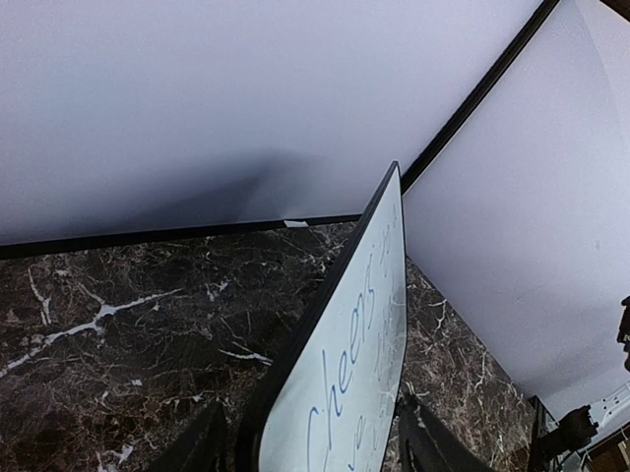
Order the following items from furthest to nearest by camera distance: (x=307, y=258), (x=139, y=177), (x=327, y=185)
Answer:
1. (x=327, y=185)
2. (x=307, y=258)
3. (x=139, y=177)

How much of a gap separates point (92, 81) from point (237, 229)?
34.5 centimetres

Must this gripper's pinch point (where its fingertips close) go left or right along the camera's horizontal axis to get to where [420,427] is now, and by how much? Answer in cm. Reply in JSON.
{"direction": "right", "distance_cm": 2.6}

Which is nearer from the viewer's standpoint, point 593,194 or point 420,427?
point 420,427

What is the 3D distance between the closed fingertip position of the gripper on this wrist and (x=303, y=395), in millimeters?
24

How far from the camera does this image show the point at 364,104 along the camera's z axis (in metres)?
0.54

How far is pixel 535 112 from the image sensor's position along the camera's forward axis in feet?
2.26

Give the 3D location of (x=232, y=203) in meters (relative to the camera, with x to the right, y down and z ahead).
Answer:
(-0.116, -0.054, 0.521)

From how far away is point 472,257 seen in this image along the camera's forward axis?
83.9 cm

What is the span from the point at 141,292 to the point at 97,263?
6.3 cm

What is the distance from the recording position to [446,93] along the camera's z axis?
0.69 m

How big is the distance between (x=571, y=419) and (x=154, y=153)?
0.90 metres

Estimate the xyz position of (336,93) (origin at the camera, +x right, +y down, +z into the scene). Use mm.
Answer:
(45, -216, 476)

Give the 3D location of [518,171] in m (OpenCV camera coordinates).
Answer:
(0.545, -0.170, 0.741)

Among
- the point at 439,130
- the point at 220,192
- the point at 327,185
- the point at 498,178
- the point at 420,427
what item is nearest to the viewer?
the point at 420,427

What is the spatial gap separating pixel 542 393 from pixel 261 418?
99.8 cm

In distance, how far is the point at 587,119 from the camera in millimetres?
606

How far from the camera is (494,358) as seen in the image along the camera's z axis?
0.74 metres

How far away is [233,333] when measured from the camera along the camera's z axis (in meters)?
0.39

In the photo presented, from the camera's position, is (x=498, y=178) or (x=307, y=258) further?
(x=498, y=178)

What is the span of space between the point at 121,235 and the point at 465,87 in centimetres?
80.8

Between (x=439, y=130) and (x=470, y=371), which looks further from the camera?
(x=439, y=130)

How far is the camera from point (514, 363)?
77.1 centimetres

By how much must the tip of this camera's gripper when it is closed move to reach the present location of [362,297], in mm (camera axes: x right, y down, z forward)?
(33, -17, 115)

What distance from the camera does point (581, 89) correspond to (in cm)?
60.1

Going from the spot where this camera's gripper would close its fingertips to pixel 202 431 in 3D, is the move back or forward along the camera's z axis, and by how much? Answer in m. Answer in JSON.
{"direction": "back", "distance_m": 0.020}

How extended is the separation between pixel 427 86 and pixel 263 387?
0.68 metres
